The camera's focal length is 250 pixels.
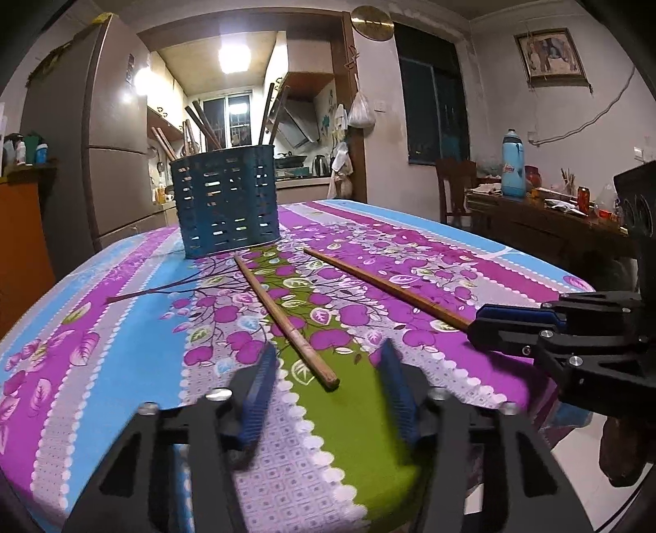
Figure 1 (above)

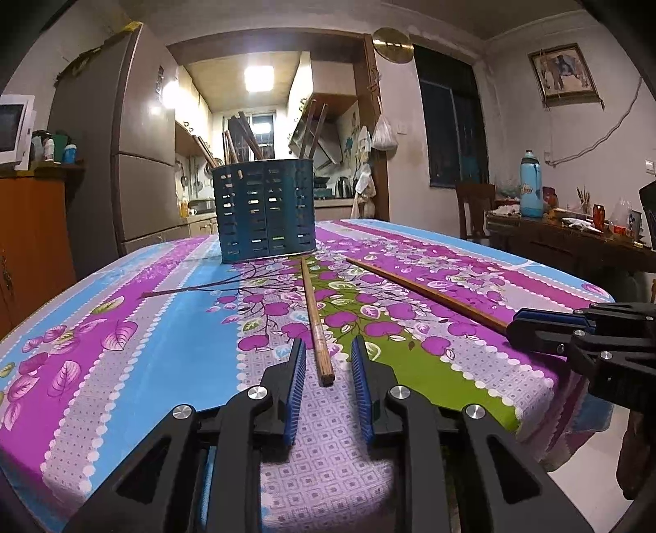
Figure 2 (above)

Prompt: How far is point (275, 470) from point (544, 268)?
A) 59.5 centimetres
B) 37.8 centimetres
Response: B) 37.8 centimetres

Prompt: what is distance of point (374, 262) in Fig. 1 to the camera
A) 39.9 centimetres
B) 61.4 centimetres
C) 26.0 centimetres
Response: C) 26.0 centimetres

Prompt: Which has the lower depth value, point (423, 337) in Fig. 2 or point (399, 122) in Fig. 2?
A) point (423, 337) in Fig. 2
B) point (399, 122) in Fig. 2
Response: A) point (423, 337) in Fig. 2

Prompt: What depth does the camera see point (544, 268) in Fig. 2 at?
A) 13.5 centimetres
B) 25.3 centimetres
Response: B) 25.3 centimetres

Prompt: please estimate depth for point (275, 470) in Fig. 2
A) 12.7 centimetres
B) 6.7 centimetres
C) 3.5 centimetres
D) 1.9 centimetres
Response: B) 6.7 centimetres

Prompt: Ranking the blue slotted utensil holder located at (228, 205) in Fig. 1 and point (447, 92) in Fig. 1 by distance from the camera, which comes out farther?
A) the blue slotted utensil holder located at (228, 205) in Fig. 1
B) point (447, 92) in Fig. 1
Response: B) point (447, 92) in Fig. 1

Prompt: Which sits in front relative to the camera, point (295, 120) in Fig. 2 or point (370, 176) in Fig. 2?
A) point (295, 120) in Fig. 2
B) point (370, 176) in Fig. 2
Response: B) point (370, 176) in Fig. 2

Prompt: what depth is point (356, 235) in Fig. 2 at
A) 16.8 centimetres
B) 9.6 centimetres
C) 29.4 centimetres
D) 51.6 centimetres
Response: D) 51.6 centimetres

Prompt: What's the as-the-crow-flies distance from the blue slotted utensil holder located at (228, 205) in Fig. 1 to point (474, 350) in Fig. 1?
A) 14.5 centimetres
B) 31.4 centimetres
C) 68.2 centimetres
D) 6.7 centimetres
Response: B) 31.4 centimetres

